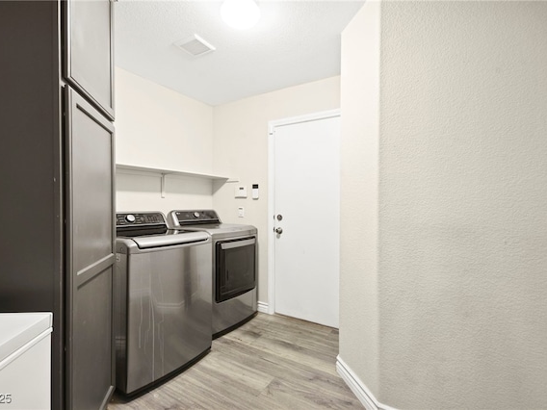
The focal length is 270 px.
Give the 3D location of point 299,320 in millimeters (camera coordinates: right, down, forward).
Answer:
(261, 1164, 2715)

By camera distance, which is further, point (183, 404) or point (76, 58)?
point (183, 404)

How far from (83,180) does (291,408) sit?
160 cm

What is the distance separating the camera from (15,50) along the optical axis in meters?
0.88

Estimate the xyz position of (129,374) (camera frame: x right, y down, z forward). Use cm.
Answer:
(-84, 99, 154)

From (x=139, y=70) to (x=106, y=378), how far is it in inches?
92.7

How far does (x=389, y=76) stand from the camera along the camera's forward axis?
1456mm

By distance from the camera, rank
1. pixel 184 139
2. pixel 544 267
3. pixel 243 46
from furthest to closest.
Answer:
pixel 184 139
pixel 243 46
pixel 544 267

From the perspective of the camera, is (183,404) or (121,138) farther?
(121,138)

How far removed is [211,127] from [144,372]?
8.53 ft

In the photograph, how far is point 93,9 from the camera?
1159 mm

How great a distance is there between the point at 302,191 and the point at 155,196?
57.9 inches

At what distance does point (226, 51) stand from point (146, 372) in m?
2.32

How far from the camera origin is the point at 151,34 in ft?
6.09

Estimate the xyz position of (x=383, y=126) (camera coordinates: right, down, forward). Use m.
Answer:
(0.59, -0.42, 1.46)

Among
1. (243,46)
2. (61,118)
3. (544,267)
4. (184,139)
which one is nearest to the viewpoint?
(61,118)

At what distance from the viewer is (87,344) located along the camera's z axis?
1.14m

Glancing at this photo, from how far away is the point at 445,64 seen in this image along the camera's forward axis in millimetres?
1363

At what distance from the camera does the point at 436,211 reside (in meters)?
1.37

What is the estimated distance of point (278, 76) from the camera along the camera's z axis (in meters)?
2.54

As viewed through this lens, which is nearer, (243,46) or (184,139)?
(243,46)

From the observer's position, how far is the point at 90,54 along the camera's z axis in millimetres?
1124

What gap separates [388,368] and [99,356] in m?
1.46
